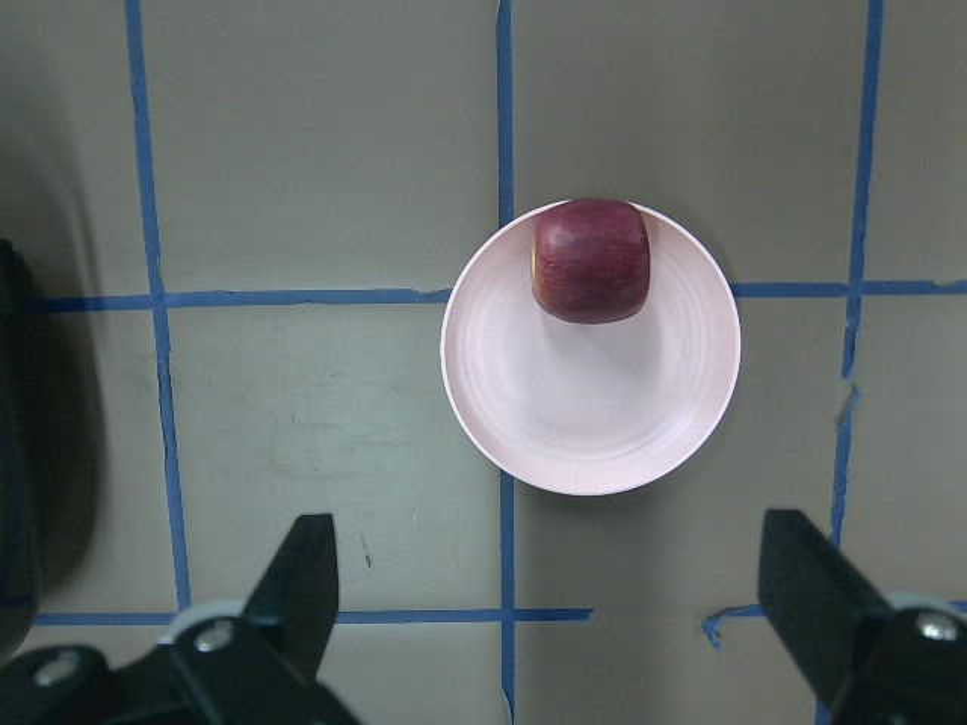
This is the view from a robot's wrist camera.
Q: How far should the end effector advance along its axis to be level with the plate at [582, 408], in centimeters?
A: Estimated 32.8cm.
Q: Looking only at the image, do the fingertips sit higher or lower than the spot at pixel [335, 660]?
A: In the image, the fingertips appear higher than the spot at pixel [335, 660].
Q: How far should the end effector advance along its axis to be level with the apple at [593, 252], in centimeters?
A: Estimated 26.0cm.
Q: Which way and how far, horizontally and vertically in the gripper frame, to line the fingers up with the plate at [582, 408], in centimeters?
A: It's 4.1cm to the right and 6.4cm down in the gripper's frame.
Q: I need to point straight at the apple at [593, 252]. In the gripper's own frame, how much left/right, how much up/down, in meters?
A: To center the apple at [593, 252] on the tool axis, the gripper moves 0.038m to the right and 0.047m up.
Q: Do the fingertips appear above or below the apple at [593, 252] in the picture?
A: In the picture, the fingertips are below the apple at [593, 252].
